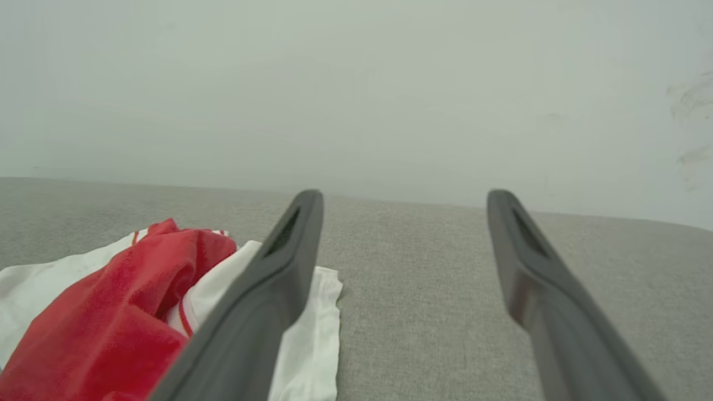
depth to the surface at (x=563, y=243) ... 38.9 cm
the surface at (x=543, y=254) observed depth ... 8.1 cm
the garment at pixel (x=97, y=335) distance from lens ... 24.2 cm
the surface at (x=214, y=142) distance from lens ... 70.5 cm
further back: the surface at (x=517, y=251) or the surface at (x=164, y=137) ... the surface at (x=164, y=137)
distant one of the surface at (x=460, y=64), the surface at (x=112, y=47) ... the surface at (x=112, y=47)
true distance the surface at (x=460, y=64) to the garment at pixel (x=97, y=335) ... 50.8 cm
